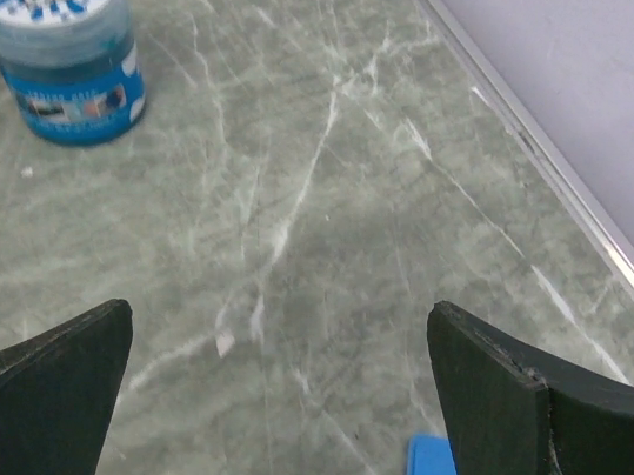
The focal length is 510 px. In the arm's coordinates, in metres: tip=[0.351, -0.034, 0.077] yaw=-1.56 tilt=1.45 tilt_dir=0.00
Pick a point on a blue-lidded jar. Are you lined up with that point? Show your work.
Blue-lidded jar: pixel (53, 12)
Where the gripper would land if it went straight down: (274, 388)
Gap right in the picture ≈ -0.097 m
Gap up in the picture ≈ 0.131 m
Picture right, in the arm's axes = (cos(yaw), sin(yaw)) = (cos(-1.56), sin(-1.56)) = (0.011, -1.000)
Picture up, in the arm's axes = (-sin(yaw), cos(yaw)) = (1.000, 0.011)
Move = gap right × picture right + gap up × picture up = -0.097 × (0.011, -1.000) + 0.131 × (1.000, 0.011) = (0.130, 0.098) m
Goal = tip + move = (0.351, -0.034) + (0.130, 0.098) = (0.481, 0.064) m
Distance to move = √(0.130² + 0.098²) = 0.163 m
Lined up (within 0.02 m)? 0.163 ≥ 0.02, so no
